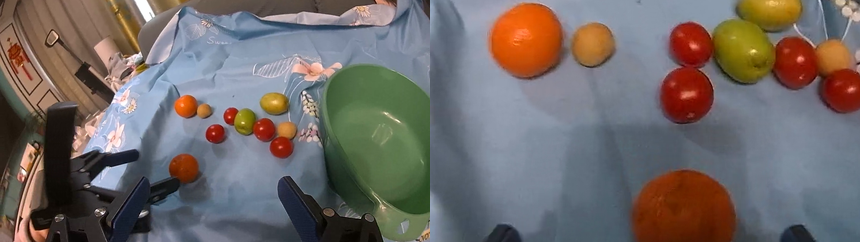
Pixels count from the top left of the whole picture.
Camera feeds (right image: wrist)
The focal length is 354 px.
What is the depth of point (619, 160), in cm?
17.7
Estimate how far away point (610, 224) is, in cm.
15.8
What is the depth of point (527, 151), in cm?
17.6
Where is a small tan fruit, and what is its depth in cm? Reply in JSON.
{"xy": [593, 43], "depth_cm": 19.9}
